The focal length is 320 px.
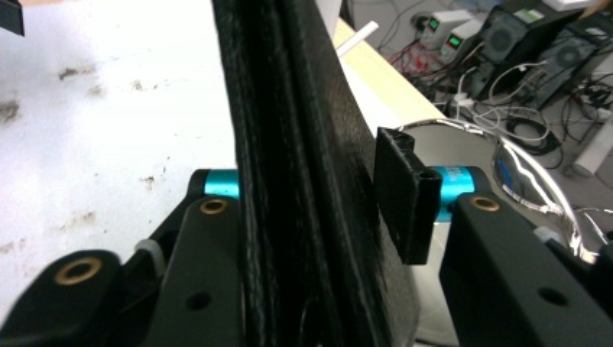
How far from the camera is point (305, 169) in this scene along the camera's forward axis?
2.58 inches

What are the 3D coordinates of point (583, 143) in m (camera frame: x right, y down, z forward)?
(1.161, -0.122, 1.306)

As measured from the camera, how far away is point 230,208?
76mm

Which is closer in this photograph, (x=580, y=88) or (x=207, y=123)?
(x=207, y=123)

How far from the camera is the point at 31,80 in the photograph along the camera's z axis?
0.31m

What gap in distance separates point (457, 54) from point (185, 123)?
4.829 ft

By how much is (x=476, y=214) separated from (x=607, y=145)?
162.3 centimetres

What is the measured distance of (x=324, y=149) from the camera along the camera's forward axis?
0.211 ft

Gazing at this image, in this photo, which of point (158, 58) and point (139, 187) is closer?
point (139, 187)

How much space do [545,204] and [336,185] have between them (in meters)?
0.14

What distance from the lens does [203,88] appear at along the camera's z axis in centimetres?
32.9

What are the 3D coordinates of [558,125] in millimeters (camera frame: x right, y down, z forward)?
(1102, -209, 1360)

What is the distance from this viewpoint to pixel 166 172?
26.6 cm

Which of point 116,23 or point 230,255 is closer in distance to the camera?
point 230,255

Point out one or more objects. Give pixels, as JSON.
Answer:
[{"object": "wallet", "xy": [289, 174]}]

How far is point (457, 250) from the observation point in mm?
74

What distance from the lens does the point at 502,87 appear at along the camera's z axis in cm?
137.1

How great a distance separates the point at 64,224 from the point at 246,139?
23.9 cm
